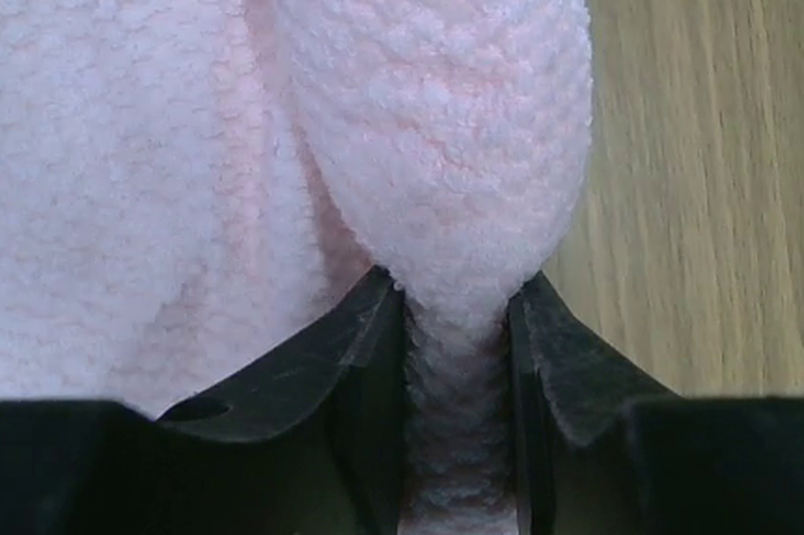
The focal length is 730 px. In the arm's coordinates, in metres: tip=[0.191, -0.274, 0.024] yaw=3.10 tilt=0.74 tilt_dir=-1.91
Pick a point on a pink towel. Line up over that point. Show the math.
Pink towel: pixel (166, 123)
Spot straight below the gripper: (459, 268)
Offset right in the picture ≈ -0.055 m
Offset up in the picture ≈ 0.031 m
Picture right, in the arm's axes = (cos(yaw), sin(yaw)) = (cos(3.10), sin(3.10)) = (-0.999, 0.042)
Picture up, in the arm's axes = (-sin(yaw), cos(yaw)) = (-0.042, -0.999)
Move = offset right * picture right + offset up * picture up = -0.055 * (-0.999, 0.042) + 0.031 * (-0.042, -0.999) = (0.054, -0.033) m
New position = tip + move = (0.191, -0.274) + (0.054, -0.033) = (0.245, -0.307) m
Distance to move = sqrt(0.054^2 + (-0.033)^2) = 0.063 m
Lined up already (within 0.02 m)? 0.063 >= 0.02, so no
